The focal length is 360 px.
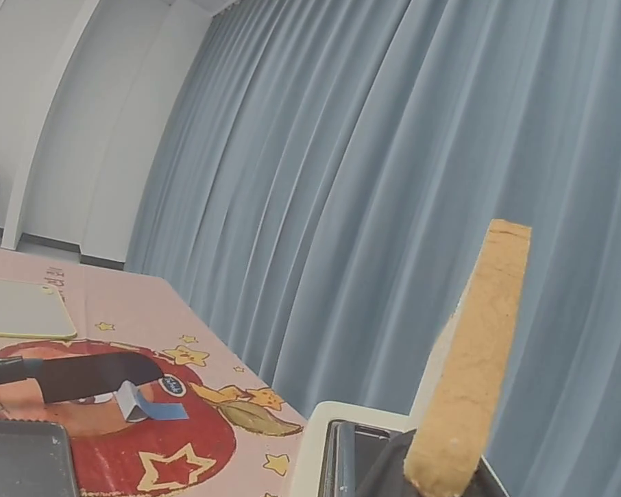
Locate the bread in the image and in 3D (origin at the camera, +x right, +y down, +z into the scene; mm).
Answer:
(472, 361), at (32, 24, 65)

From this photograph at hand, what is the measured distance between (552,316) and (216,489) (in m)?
0.732

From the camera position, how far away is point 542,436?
64.2 cm

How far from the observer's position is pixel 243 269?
175.7cm

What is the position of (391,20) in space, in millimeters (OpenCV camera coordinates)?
(269, -934, 1288)

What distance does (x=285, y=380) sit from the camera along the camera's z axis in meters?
1.309

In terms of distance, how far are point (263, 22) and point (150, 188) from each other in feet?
6.166

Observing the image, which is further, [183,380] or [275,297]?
[275,297]

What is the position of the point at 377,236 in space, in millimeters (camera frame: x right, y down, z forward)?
(209, -40, 1133)

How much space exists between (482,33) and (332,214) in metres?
0.792

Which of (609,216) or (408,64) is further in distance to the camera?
(408,64)

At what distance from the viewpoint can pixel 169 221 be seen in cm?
280.6

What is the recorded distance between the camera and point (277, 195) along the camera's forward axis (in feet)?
5.331

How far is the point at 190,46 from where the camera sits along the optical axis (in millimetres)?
3561

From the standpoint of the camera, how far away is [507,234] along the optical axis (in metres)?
0.086

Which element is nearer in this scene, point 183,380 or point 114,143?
point 183,380

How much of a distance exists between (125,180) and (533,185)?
12.347 feet

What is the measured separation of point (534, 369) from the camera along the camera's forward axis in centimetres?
67.6
